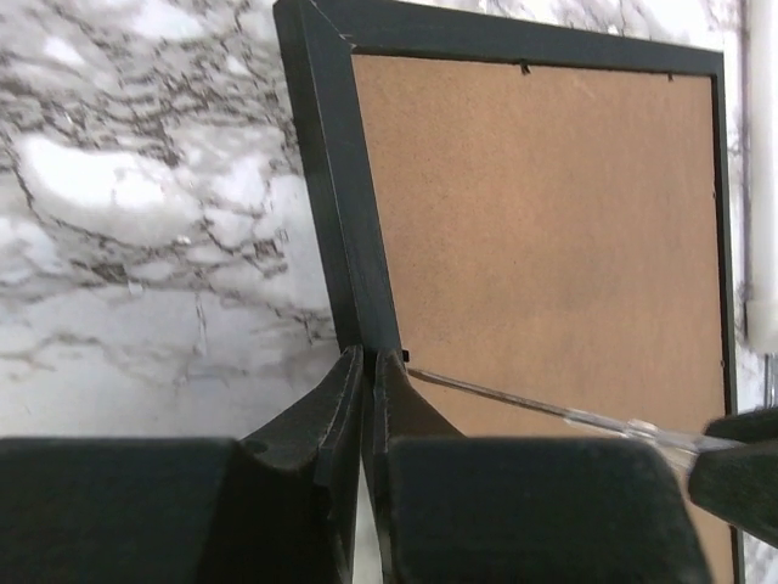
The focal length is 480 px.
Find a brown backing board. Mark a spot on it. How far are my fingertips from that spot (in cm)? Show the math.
Where the fingertips would meet: at (371, 358), depth ≈ 14.9 cm
Brown backing board: at (543, 195), depth ≈ 21.0 cm
Ahead = object depth - fingertip depth = 21.0 - 14.9 = 6.1 cm
Right of the fingertips ≈ 7.3 cm
Down from the fingertips ≈ -6.4 cm
Total distance = √(ahead² + right² + down²) = √(6.1² + 7.3² + (-6.4)²) = 11.5 cm
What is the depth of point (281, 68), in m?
0.143
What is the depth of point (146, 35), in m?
0.121
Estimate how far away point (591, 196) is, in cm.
23.4
